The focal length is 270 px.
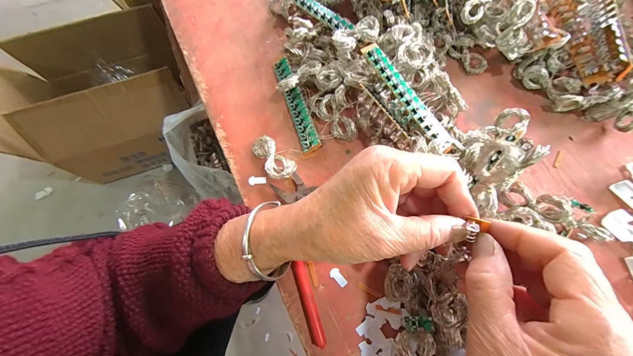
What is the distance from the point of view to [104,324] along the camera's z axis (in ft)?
0.68

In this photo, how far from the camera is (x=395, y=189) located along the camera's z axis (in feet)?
0.50

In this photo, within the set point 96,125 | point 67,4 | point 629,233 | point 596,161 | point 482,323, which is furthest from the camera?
point 67,4

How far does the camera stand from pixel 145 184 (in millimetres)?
898

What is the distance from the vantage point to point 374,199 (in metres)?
0.15

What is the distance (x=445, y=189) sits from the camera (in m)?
0.16

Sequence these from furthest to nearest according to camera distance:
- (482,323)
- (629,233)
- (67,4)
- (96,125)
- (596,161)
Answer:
(67,4) → (96,125) → (596,161) → (629,233) → (482,323)

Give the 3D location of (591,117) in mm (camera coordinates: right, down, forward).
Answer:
(298, -65, 293)

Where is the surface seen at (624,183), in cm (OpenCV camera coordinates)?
(30.7, 0.5, 26.9)

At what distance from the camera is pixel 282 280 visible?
0.780 feet

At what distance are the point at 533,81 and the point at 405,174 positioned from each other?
27.6cm

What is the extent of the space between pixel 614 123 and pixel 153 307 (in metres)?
0.49

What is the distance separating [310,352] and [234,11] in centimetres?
40.9

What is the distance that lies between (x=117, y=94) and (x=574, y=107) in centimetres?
84.1

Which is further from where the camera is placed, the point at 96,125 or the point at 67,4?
the point at 67,4

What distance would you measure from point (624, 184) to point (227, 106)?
0.42 meters

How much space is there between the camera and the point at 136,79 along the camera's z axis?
638 millimetres

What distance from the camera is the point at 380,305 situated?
23.1cm

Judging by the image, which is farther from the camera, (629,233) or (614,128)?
(614,128)

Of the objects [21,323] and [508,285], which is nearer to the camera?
[508,285]

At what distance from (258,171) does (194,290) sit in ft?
0.41

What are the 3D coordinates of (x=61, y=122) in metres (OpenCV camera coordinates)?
(-0.607, -0.132, 0.641)

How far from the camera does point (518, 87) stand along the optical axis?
31.7cm
